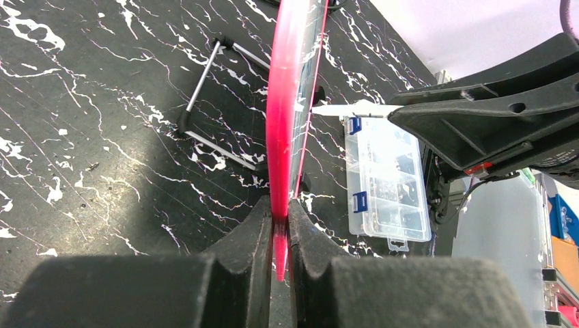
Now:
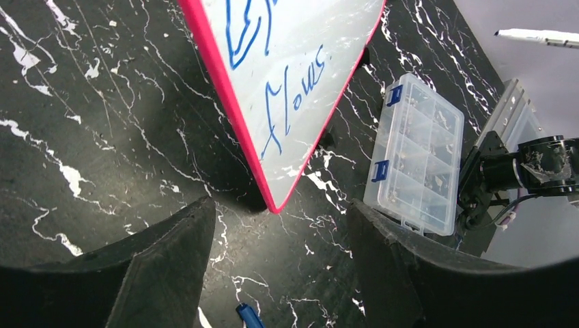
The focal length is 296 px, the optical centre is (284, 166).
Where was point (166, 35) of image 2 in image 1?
[124, 127]
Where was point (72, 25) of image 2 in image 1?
[17, 148]
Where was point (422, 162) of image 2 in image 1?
[391, 179]
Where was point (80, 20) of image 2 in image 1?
[24, 140]
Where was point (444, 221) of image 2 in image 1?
[421, 229]
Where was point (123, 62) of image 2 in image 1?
[86, 171]
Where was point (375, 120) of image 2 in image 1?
[341, 149]
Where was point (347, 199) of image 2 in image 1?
[335, 235]
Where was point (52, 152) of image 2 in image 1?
hidden
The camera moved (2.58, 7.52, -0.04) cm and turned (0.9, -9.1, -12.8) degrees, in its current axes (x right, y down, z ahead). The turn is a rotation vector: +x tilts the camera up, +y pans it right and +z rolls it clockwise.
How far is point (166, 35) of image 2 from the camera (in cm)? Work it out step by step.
Same point in image 1: (124, 127)
Lens distortion: small
Corrected for the turn = (124, 127) rotated by (-0.9, 9.1, 12.8) degrees = (191, 107)
Shift in y = 107 - 35 = 72 px
Pixels from centre = 107 - 166 = -59 px
Depth = (focal length × move down - pixels from centre × move ahead) / shift = (296 × 7.52 - (-59) × (-0.04)) / 72 = (2225.92 - 2.36) / 72 = 2223.56 / 72 = 30.9 cm
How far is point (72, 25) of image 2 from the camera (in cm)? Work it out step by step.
Same point in image 1: (17, 148)
Lens distortion: small
Corrected for the turn = (17, 148) rotated by (-0.9, 9.1, 12.8) degrees = (101, 107)
Shift in y = 107 - 25 = 82 px
Pixels from centre = 107 - 166 = -59 px
Depth = (focal length × move down - pixels from centre × move ahead) / shift = (296 × 7.52 - (-59) × (-0.04)) / 82 = (2225.92 - 2.36) / 82 = 2223.56 / 82 = 27.1 cm
